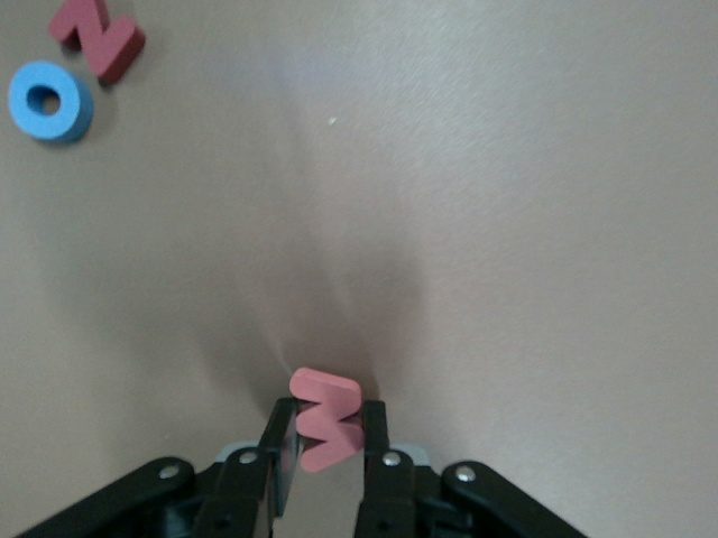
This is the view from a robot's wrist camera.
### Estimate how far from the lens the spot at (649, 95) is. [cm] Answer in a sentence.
The depth of the spot at (649, 95) is 14.9 cm.

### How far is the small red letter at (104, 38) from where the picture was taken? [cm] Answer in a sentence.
Looking through the camera, the small red letter at (104, 38) is about 14.2 cm away.

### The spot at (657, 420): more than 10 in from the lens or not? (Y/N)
N

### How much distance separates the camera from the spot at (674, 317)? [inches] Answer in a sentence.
From the viewpoint of this photo, the spot at (674, 317) is 6.1 in away.

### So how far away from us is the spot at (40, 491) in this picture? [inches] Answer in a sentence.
From where the picture was taken, the spot at (40, 491) is about 6.6 in away.

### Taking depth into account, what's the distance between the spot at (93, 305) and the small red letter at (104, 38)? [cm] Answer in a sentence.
The distance from the spot at (93, 305) to the small red letter at (104, 38) is 9.3 cm.

